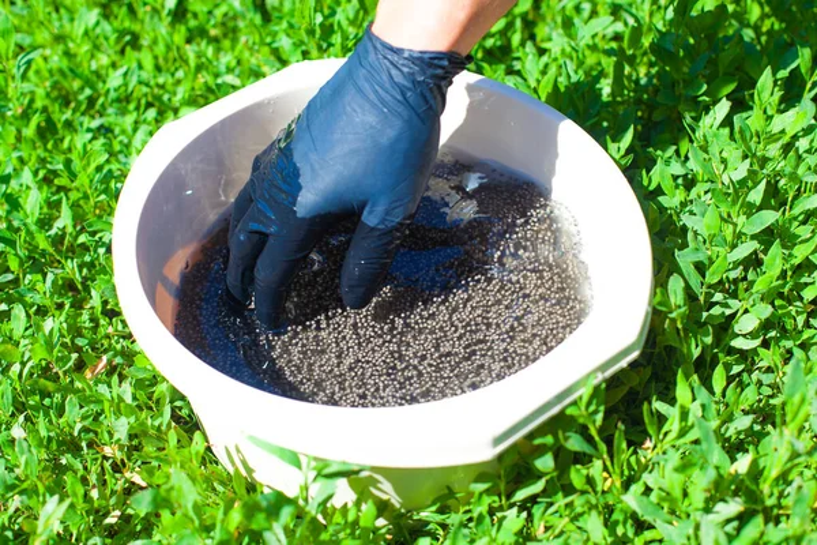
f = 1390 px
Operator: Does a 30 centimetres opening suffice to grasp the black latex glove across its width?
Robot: Yes
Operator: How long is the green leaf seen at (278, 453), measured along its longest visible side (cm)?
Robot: 3.5
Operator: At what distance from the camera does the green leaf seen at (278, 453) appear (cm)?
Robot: 81.8
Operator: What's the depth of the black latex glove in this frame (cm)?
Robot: 91.3
